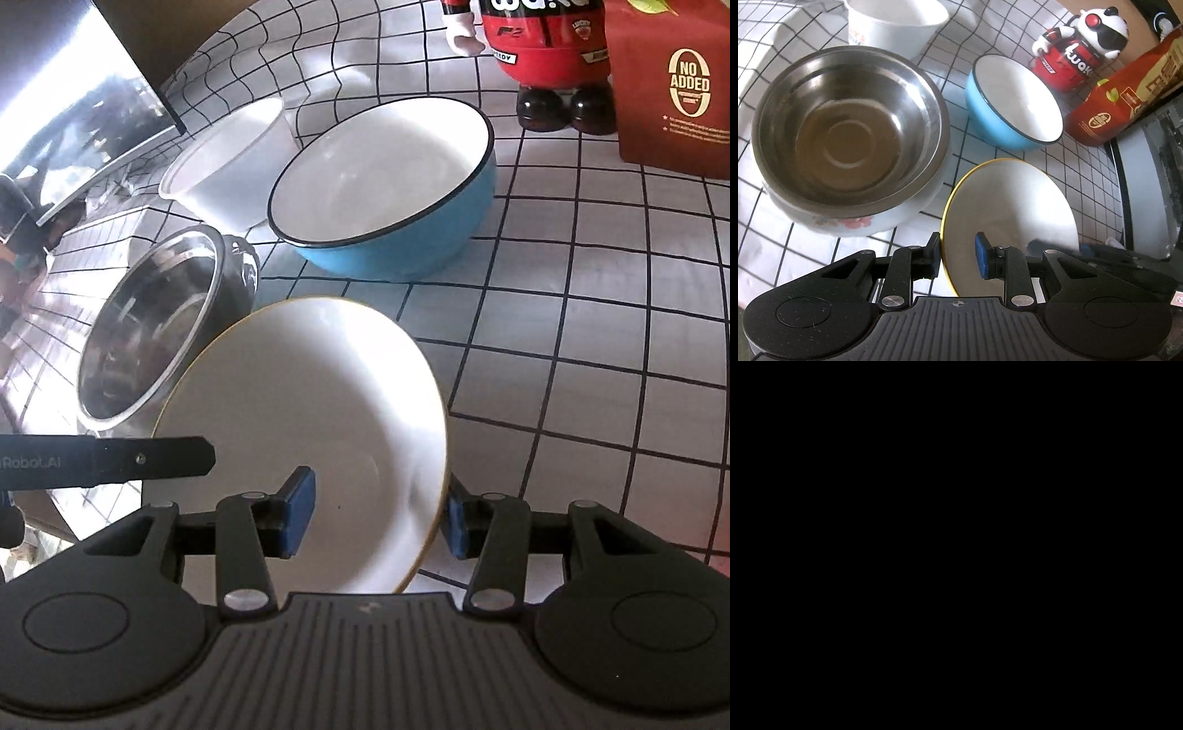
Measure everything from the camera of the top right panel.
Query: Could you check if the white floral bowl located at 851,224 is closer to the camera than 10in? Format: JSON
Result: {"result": true}
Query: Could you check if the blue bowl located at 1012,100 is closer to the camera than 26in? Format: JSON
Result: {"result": true}
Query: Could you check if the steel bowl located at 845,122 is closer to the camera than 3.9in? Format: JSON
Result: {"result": false}
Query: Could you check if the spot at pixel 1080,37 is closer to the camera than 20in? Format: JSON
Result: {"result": true}
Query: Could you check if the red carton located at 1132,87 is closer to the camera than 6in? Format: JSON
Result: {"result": false}
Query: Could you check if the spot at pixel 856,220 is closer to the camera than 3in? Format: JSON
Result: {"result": false}
